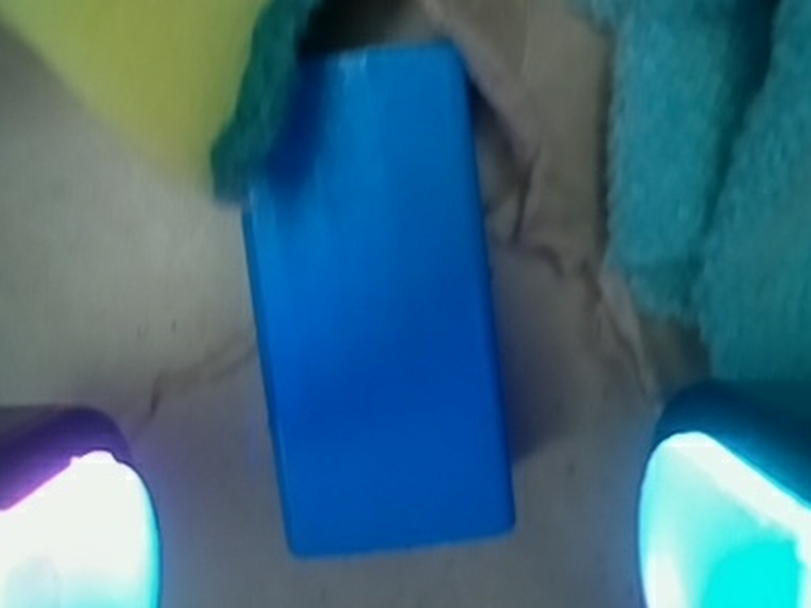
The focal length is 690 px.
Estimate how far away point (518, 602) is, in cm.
9.8
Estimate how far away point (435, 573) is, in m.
0.098
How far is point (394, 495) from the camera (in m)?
0.085
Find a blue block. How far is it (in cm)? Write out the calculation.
Pixel: (363, 209)
Opposite edges: (344, 54), (400, 547)
Apparent size = √((400 − 344)² + (547 − 54)²) = 496 px
True size ≈ 6.2 cm
Depth = focal length × true size ÷ apparent size = 690 × 6.2 ÷ 496 = 8.6 cm
